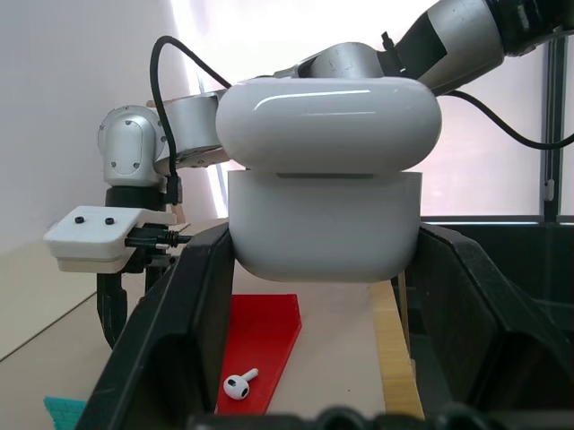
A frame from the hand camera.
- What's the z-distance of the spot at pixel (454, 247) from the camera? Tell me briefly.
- In this image, the depth of the spot at pixel (454, 247) is roughly 7.3 cm.
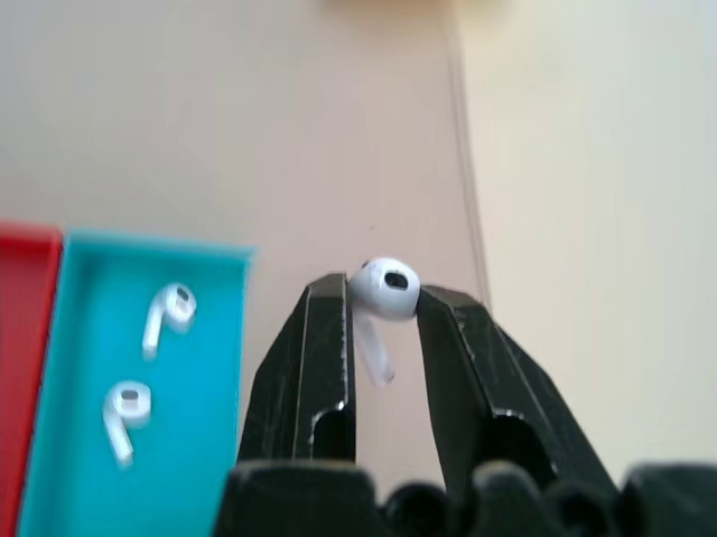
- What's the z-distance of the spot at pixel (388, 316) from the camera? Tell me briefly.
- In this image, the depth of the spot at pixel (388, 316) is roughly 9.6 cm.
